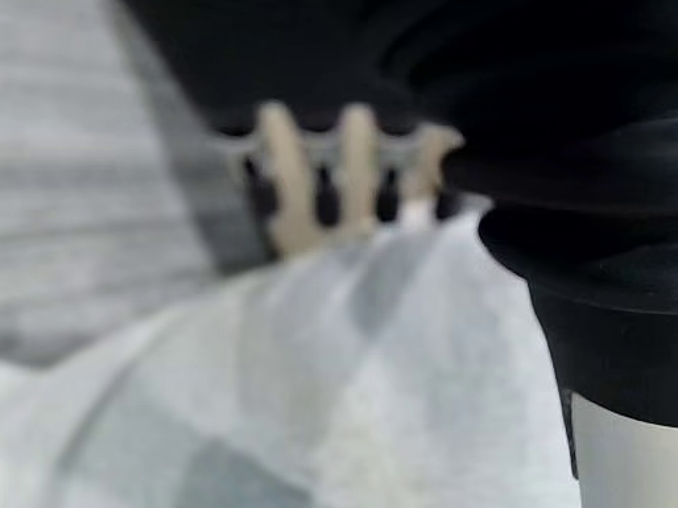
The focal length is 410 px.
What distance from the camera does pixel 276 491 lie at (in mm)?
105

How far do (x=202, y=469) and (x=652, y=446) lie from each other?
109 millimetres

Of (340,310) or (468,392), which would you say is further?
(340,310)

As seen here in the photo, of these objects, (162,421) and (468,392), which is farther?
(162,421)

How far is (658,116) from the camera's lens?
4.6cm

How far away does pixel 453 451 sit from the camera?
9.9cm

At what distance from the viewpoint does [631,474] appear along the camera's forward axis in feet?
0.185

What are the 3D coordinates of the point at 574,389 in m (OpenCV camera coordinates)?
(0.038, 0.022, 0.062)

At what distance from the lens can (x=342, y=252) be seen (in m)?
0.150

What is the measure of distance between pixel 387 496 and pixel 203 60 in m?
0.103

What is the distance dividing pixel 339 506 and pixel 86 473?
0.263 ft

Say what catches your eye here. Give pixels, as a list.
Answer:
- cushion (340, 418)

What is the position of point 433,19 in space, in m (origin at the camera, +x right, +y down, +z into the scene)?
(0.013, -0.032, 0.059)

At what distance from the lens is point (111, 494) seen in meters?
0.119

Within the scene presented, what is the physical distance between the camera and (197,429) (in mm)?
124

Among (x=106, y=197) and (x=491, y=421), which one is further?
(x=106, y=197)

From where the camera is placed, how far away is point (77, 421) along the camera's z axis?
14.1 cm

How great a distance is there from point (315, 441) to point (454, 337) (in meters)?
0.048
